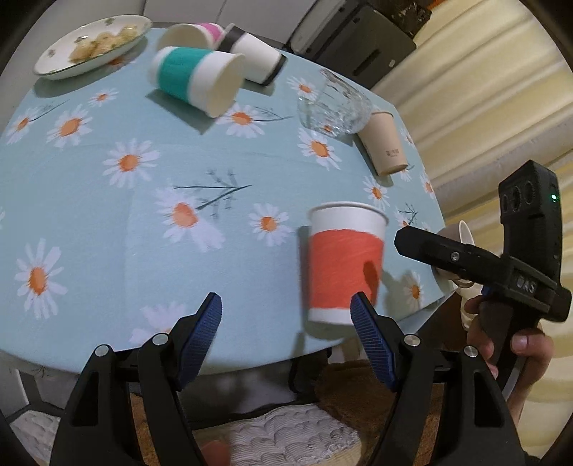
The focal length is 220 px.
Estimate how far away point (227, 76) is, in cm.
16.2
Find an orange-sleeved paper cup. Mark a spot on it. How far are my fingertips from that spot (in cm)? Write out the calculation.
Where the fingertips would meet: pixel (287, 297), depth ≈ 13.1 cm
Orange-sleeved paper cup: pixel (347, 232), depth ≈ 15.7 cm
Forward = object depth − fingertip depth = 15.7 − 13.1 = 2.6 cm
Right of the fingertips ≈ 4.3 cm
Down from the fingertips ≈ -4.1 cm
Total distance = √(forward² + right² + down²) = √(2.6² + 4.3² + (-4.1)²) = 6.5 cm
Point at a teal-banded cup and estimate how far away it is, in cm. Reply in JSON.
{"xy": [203, 78], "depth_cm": 14.6}
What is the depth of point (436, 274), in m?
0.323
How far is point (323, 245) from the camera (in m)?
0.164
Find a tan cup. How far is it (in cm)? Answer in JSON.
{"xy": [379, 136], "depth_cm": 27.3}
